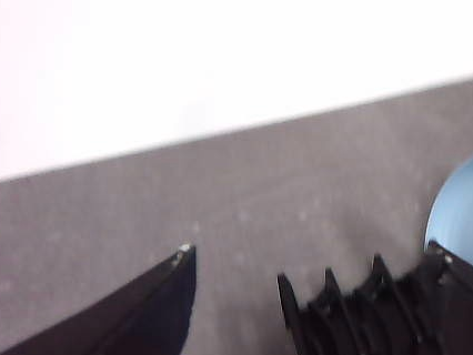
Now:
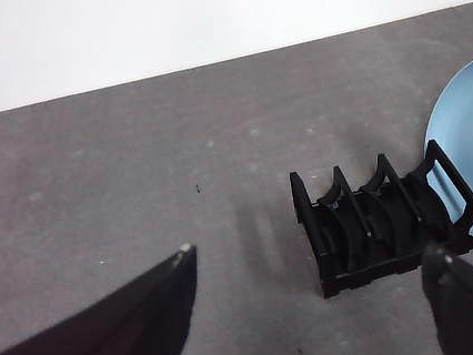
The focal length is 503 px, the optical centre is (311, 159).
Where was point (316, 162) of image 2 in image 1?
[308, 255]
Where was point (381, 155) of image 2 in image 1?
[377, 256]
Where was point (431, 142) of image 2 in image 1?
[431, 242]
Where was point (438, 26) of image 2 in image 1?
[438, 101]
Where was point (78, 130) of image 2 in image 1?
[57, 209]
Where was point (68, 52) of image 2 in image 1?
[52, 126]
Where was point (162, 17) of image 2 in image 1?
[153, 91]
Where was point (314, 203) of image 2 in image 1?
[303, 308]
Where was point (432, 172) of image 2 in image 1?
hidden
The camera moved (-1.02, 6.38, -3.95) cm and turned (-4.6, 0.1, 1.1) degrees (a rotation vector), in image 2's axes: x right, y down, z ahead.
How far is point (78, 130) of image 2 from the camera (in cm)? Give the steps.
In image 1: (57, 209)
Lens distortion: small
Corrected for the turn = (57, 209) rotated by (4.6, -0.1, -1.1) degrees = (58, 173)
Shift in y = 173 - 130 = 43 px
Pixels from centre = 173 - 159 = 14 px
Depth = (focal length * move down - pixels from centre * move ahead) / shift = (503 * 6.38 - 14 * (-3.95)) / 43 = (3209.14 - (-55.3)) / 43 = 3264.44 / 43 = 75.9 cm
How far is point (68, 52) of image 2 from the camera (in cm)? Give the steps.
In image 1: (52, 126)
Lens distortion: small
Corrected for the turn = (52, 126) rotated by (4.6, -0.1, -1.1) degrees = (48, 90)
Shift in y = 90 - 52 = 38 px
Pixels from centre = 90 - 159 = -69 px
Depth = (focal length * move down - pixels from centre * move ahead) / shift = (503 * 6.38 - (-69) * (-3.95)) / 38 = (3209.14 - 272.55) / 38 = 2936.59 / 38 = 77.3 cm
